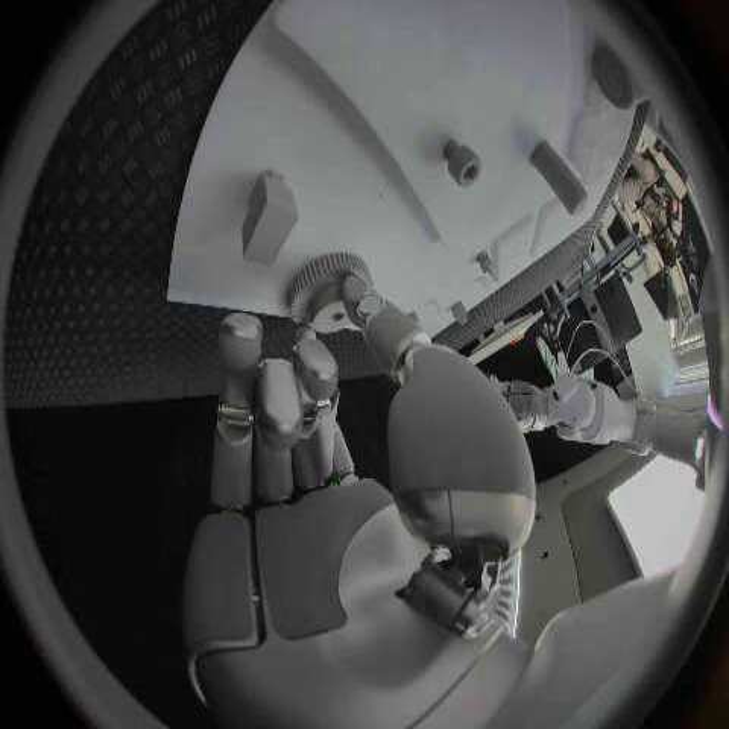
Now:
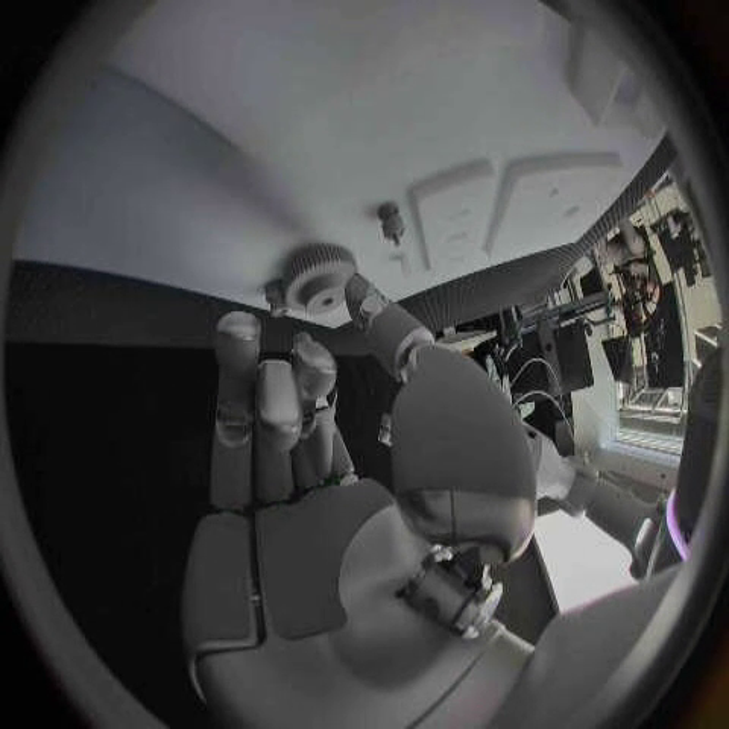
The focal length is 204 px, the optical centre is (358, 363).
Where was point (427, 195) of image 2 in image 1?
[502, 243]
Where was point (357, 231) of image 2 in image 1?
[463, 272]
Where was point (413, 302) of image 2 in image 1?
[480, 307]
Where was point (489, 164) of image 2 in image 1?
[530, 214]
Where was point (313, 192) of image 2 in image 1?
[450, 257]
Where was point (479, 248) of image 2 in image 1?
[526, 256]
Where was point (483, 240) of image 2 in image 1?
[528, 251]
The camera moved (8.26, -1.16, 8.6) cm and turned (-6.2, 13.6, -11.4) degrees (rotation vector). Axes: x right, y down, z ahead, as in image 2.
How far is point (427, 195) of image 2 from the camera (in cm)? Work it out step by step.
Same point in image 1: (502, 243)
Lens distortion: too large to triangulate
Depth ≈ 9.7 cm
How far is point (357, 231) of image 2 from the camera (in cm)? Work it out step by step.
Same point in image 1: (463, 272)
Lens distortion: too large to triangulate
Depth ≈ 12.8 cm
